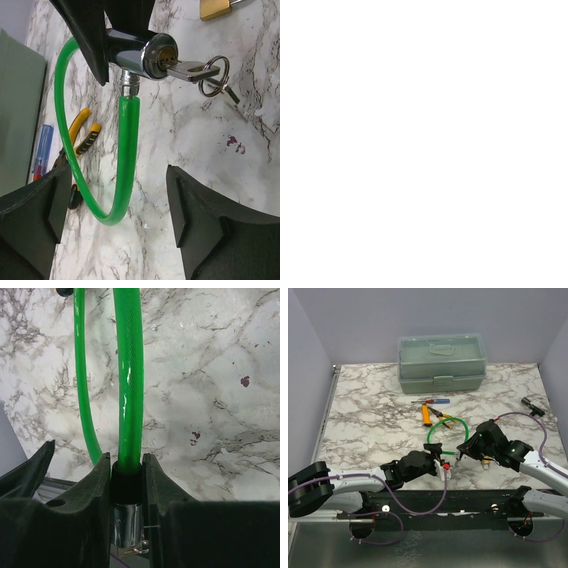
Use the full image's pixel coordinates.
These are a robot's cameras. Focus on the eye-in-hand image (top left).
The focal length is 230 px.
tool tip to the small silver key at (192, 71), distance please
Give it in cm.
The gap is 8.0 cm.

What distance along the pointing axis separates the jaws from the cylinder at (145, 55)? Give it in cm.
Around 1.2 cm forward.

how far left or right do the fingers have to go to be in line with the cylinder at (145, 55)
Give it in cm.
My estimate is 1.4 cm right.

